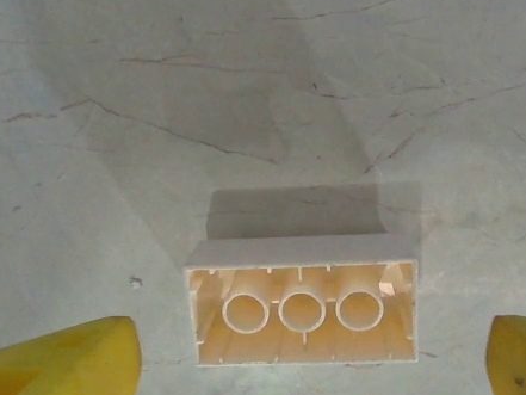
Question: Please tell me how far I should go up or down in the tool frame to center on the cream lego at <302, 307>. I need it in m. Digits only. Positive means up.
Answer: -0.024

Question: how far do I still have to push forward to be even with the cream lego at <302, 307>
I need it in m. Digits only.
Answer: 0.036

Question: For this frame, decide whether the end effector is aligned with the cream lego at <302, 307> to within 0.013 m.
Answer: Nope

